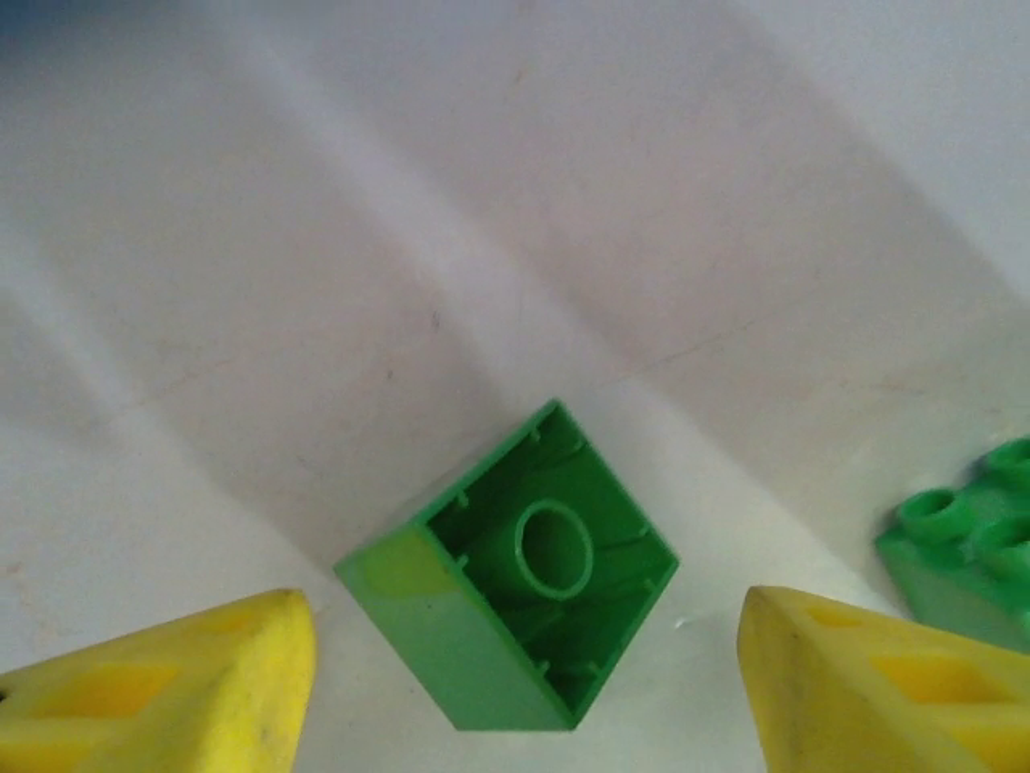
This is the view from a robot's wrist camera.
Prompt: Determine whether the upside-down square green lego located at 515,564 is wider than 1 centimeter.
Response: yes

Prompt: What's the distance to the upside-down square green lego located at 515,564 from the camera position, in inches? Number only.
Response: 3

